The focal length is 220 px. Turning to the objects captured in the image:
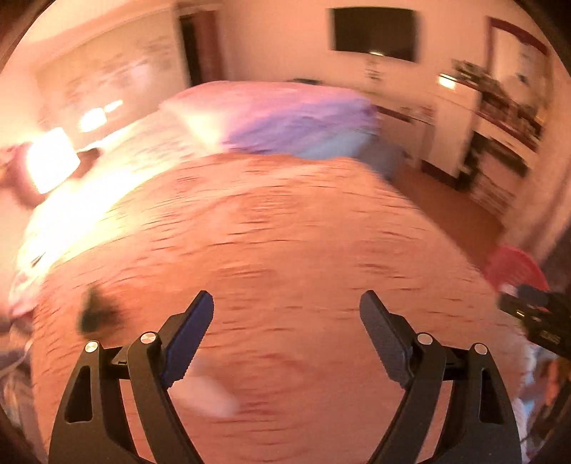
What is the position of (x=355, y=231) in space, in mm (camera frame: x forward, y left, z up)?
(244, -80, 7)

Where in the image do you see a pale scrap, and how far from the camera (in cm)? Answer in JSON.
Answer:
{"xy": [207, 389], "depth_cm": 13.6}

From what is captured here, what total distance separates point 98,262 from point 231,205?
0.21 meters

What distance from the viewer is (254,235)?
0.25 m

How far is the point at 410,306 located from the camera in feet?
0.58

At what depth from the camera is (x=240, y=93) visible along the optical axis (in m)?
0.92

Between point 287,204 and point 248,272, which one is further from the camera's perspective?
point 287,204

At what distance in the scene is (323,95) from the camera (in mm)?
811

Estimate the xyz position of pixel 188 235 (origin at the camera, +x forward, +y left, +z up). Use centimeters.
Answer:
(25.1, 11.8, 0.4)

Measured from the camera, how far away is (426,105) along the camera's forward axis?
1.14 meters

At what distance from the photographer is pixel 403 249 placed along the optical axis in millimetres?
222

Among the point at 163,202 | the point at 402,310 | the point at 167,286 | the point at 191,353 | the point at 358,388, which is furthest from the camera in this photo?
the point at 163,202

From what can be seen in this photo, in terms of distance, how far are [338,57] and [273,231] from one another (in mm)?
2454

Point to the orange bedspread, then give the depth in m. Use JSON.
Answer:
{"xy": [303, 221], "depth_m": 0.257}

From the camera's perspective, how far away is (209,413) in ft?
0.40

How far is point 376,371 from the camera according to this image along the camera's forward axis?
0.14 m

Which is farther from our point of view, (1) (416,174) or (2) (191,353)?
(1) (416,174)

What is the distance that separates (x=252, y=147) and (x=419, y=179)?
1258 mm

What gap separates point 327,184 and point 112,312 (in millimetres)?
326
